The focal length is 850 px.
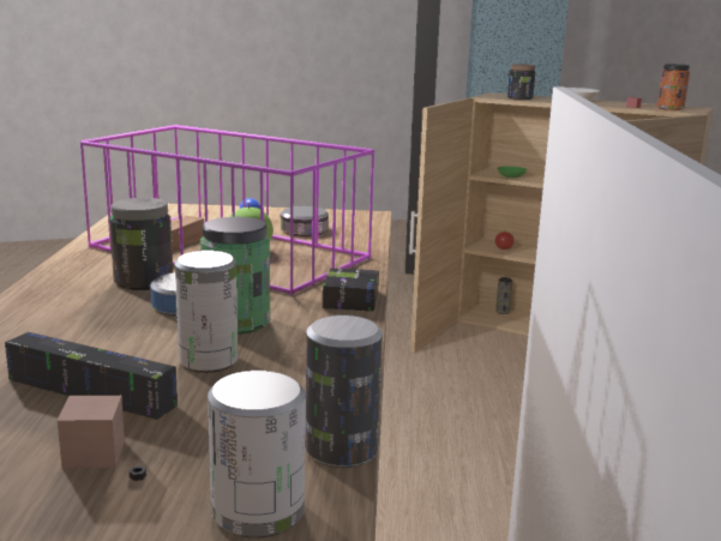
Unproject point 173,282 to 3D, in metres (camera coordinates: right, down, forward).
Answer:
(-0.246, 0.016, 1.111)

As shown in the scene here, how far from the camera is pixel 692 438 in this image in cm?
79.2

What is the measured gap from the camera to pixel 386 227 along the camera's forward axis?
5.075ft

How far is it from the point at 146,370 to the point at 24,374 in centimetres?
15.5

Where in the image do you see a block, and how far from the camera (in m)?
[91,432], 0.724 m

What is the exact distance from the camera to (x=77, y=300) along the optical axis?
1.136 m

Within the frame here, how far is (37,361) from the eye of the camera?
868 millimetres

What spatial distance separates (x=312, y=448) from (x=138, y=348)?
327 millimetres

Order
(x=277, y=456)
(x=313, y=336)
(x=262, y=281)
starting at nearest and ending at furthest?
(x=277, y=456), (x=313, y=336), (x=262, y=281)

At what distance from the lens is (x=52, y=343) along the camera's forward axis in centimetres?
88.0

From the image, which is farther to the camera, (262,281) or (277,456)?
(262,281)

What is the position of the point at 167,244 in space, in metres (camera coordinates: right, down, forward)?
(-0.270, -0.037, 1.184)

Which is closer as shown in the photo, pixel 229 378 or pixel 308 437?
pixel 229 378

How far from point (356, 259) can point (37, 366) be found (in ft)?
1.878

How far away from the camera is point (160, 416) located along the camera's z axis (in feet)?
2.704

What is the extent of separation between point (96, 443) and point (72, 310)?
413 millimetres

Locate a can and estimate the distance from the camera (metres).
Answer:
(206, 311), 0.904 metres

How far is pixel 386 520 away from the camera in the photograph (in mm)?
1968

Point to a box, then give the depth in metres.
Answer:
(92, 373), 0.840 metres

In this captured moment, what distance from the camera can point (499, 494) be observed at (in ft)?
6.850
